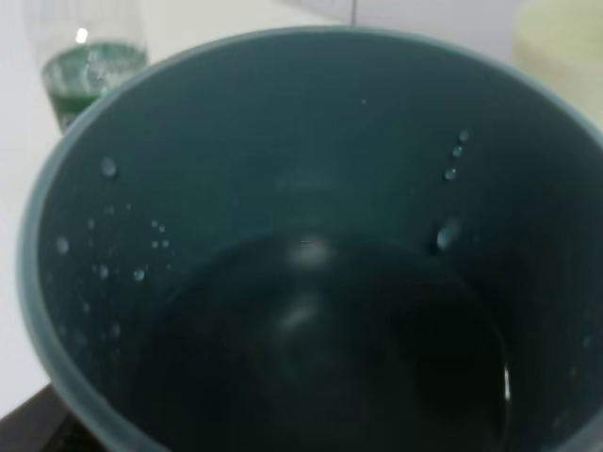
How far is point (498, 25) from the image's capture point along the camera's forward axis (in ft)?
1.663

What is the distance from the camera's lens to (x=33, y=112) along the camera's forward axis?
1.412ft

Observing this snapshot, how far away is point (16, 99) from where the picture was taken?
442 millimetres

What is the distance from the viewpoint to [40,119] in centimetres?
42.6

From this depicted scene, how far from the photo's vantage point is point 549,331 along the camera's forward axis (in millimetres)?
107

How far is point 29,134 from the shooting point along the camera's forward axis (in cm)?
41.2

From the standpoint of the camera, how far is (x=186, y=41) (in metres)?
0.535
